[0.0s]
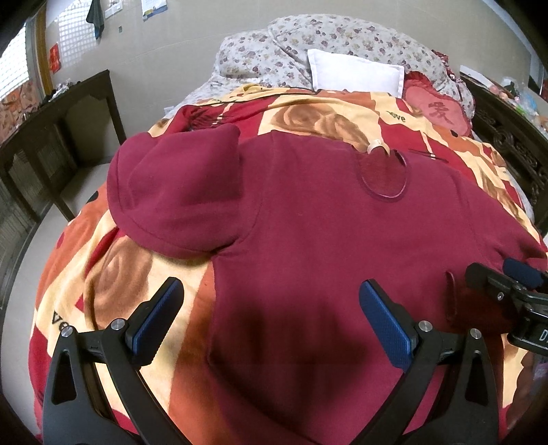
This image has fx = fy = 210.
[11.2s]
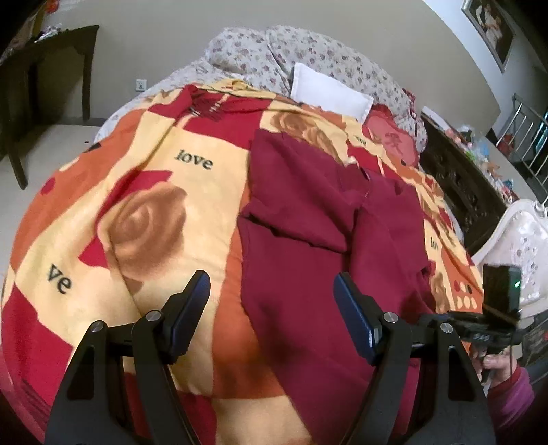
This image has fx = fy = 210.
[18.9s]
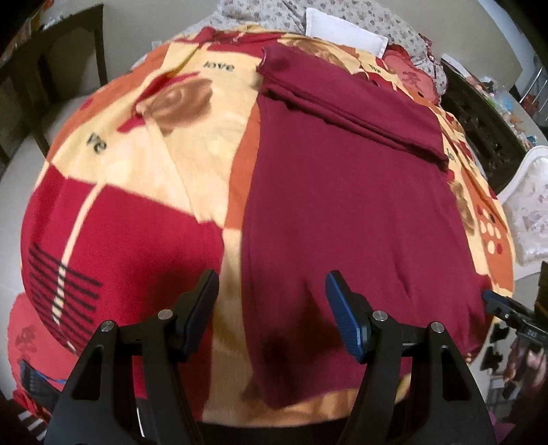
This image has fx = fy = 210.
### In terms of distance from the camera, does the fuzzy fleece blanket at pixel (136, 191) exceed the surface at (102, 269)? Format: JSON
{"answer": true}

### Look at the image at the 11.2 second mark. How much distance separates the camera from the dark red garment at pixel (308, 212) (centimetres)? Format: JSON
{"answer_cm": 27}

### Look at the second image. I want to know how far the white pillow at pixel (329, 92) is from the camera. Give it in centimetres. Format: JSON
{"answer_cm": 77}

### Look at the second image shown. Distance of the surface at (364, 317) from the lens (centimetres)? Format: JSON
{"answer_cm": 8}

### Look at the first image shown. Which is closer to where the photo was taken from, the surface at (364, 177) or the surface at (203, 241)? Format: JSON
{"answer": "surface at (203, 241)"}

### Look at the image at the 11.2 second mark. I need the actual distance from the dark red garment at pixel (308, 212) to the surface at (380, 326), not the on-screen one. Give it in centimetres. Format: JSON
{"answer_cm": 21}

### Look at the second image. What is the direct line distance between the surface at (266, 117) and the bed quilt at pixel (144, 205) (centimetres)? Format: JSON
{"answer_cm": 32}

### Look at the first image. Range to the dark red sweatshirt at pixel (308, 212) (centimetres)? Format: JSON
{"answer_cm": 21}

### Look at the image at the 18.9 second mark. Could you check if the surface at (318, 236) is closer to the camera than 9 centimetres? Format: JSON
{"answer": false}

